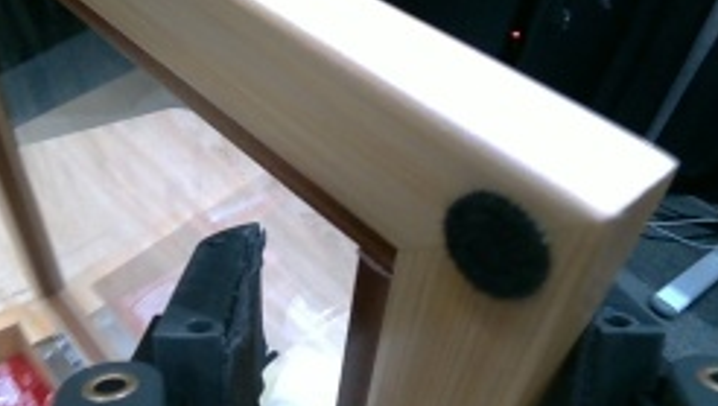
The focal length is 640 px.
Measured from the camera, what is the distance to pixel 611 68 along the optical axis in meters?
1.918

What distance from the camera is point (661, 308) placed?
5.185 ft

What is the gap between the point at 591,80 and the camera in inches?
77.85

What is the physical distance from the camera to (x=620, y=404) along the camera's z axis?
0.072 m

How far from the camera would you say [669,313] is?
61.97 inches

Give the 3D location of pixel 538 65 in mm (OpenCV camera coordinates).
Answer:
(448, -343, 1636)

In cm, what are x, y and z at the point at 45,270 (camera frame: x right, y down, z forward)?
(-15.1, 3.2, 29.5)

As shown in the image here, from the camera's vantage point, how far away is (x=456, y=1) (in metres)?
1.485

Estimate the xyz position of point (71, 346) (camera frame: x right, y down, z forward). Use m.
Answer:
(-0.136, 0.068, 0.291)

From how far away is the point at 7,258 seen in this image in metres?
0.420

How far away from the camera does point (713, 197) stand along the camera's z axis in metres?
2.008

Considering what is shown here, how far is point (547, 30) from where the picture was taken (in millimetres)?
1506
